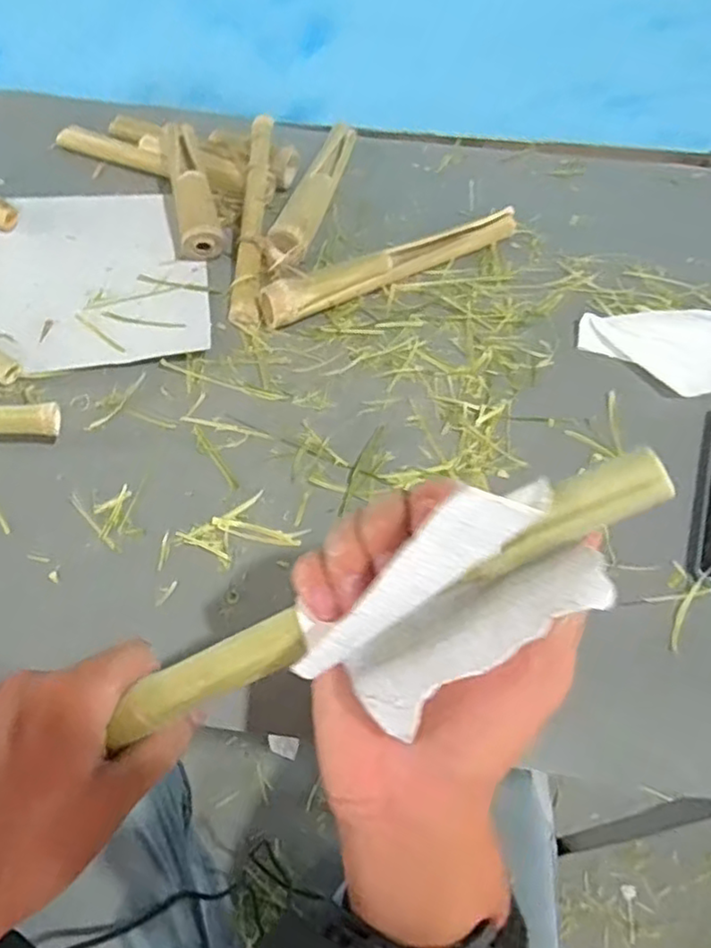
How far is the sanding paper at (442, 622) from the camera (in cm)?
23.9
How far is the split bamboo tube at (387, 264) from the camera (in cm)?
55.9
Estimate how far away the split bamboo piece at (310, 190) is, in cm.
62.2
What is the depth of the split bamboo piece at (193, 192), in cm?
59.8
